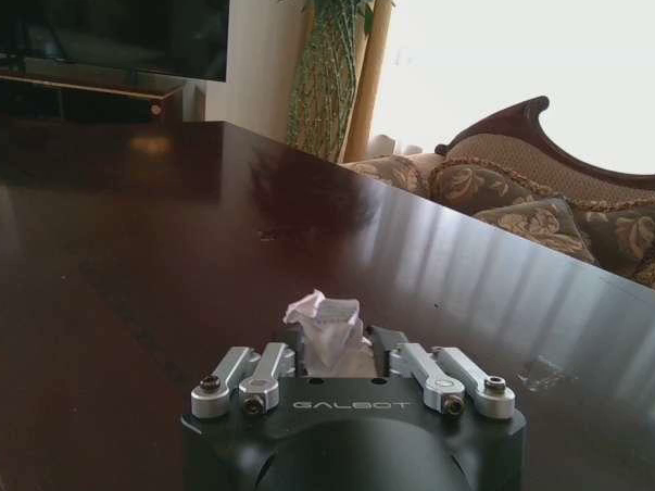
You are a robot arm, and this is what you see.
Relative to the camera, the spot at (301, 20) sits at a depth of 261.6 cm.
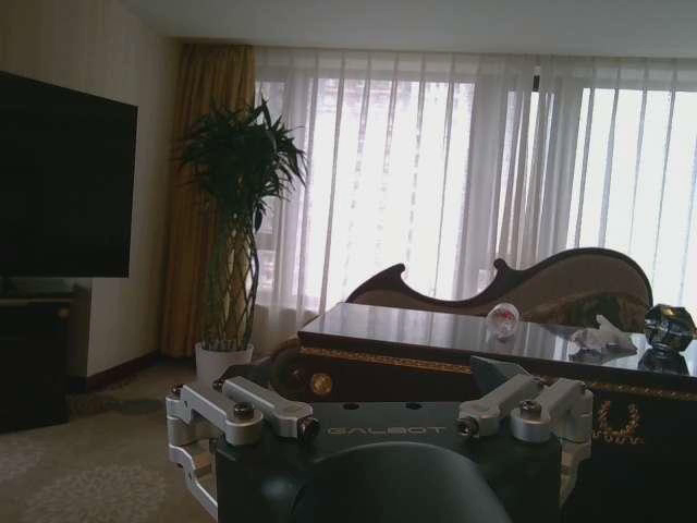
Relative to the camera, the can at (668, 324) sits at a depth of 90.4 cm.
